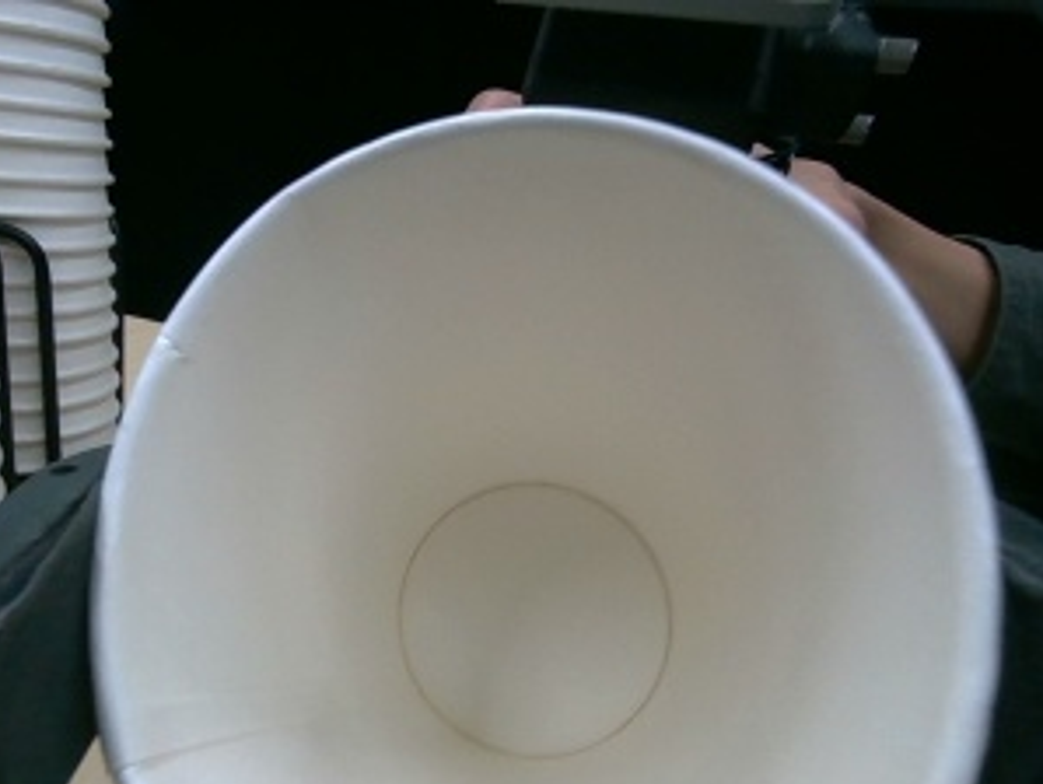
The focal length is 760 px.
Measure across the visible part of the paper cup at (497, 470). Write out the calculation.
Physical size: about 7.7 cm
Endpoints: (110, 469), (982, 473)
Apparent size = sqrt((982 - 110)^2 + (473 - 469)^2) = 872 px
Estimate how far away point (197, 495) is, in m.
0.08
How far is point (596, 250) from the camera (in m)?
0.08
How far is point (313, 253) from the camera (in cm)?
8.2
